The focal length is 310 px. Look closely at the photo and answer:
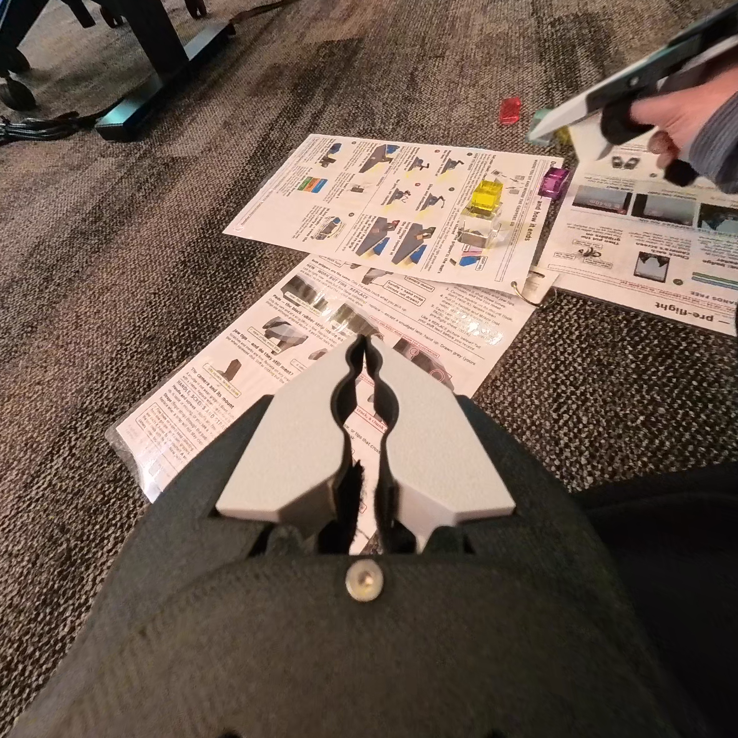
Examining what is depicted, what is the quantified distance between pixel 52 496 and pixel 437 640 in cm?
43.0

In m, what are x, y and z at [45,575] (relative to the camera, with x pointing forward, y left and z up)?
(0.275, 0.287, -0.183)

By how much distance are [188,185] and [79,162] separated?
1.080ft

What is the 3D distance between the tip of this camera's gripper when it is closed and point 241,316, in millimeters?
290

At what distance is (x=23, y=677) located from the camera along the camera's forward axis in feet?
0.79

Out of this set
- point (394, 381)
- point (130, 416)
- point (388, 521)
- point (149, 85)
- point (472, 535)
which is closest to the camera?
point (472, 535)

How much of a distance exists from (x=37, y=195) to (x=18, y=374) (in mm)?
464

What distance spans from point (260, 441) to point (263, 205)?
0.52 metres

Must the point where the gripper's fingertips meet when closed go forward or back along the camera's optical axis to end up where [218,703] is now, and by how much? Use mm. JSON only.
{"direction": "back", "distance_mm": 114}

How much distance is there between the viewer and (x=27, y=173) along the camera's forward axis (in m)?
0.67

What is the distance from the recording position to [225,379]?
13.64 inches

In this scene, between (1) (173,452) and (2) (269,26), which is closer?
(1) (173,452)

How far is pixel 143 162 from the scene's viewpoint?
0.62 m

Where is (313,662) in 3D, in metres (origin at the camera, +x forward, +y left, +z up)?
(0.042, 0.008, -0.040)

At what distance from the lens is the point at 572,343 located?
31.1cm

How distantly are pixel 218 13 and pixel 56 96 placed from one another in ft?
1.99

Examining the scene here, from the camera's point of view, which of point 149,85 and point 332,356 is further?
point 149,85

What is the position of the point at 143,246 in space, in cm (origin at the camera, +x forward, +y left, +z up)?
(48.7, 35.5, 19.3)

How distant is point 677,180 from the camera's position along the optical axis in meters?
0.29

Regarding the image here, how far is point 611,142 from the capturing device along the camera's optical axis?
284mm

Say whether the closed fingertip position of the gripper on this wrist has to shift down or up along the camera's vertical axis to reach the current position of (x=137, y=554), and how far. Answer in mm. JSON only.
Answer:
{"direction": "down", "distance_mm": 49}

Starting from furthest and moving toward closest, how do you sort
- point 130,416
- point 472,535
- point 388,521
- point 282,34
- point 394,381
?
point 282,34
point 130,416
point 388,521
point 394,381
point 472,535

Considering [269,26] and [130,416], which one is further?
[269,26]

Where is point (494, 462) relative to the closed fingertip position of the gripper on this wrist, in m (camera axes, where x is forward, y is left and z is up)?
(-0.077, -0.030, -0.038)

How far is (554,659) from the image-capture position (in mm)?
42

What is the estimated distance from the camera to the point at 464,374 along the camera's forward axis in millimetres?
311

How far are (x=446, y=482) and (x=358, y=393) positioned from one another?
0.25 m
